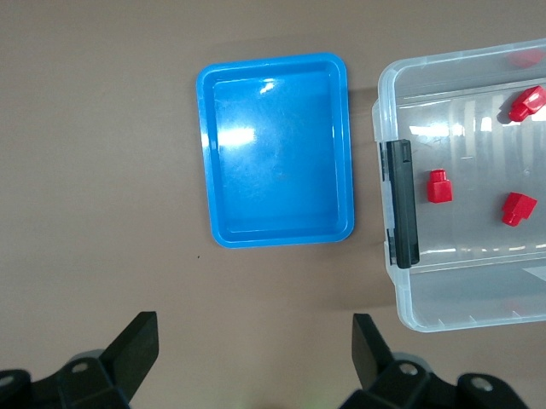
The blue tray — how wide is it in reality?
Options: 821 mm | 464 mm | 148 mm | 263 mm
263 mm
